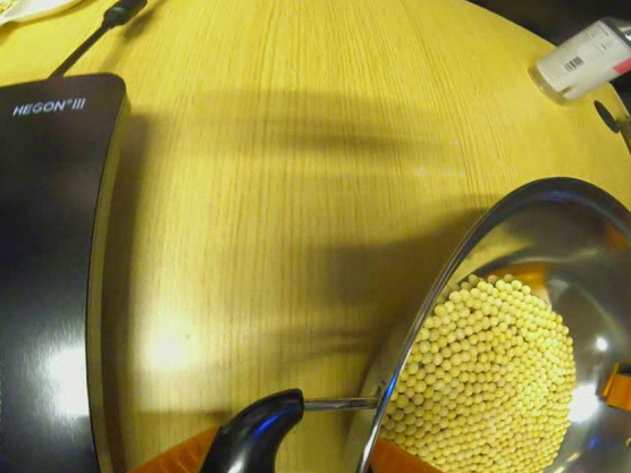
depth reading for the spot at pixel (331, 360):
6 in
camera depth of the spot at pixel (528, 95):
11 in
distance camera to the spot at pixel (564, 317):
8 in
